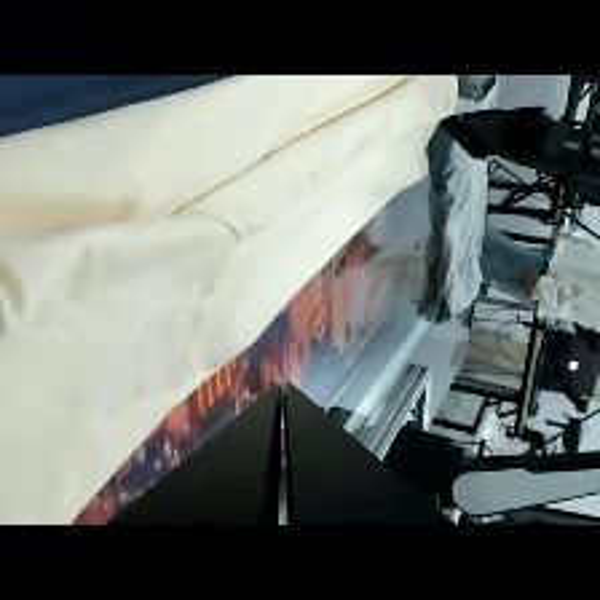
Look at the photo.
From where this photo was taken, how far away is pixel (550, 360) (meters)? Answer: Roughly 3.118 meters.
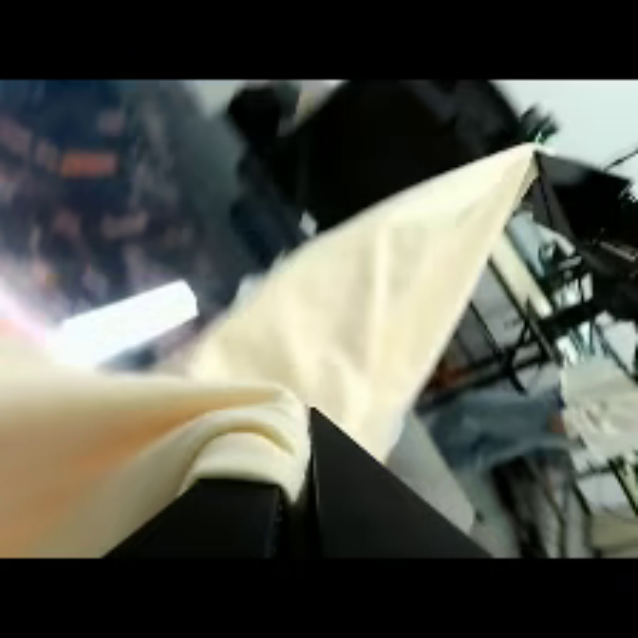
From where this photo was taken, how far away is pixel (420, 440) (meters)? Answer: Roughly 1.171 meters.
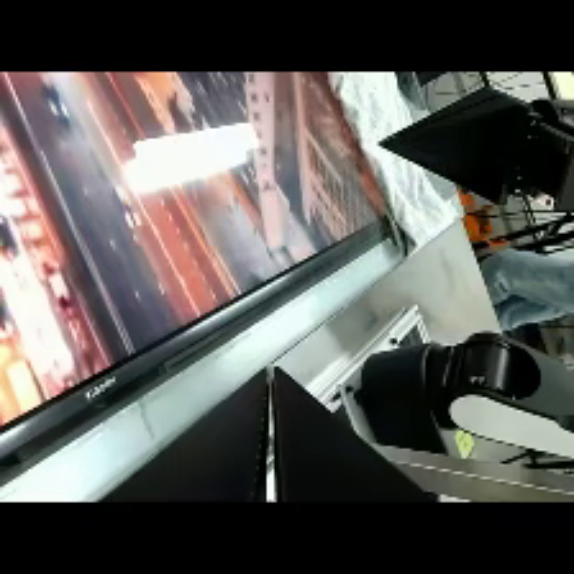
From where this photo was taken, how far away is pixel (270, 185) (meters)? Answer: Roughly 0.629 meters.
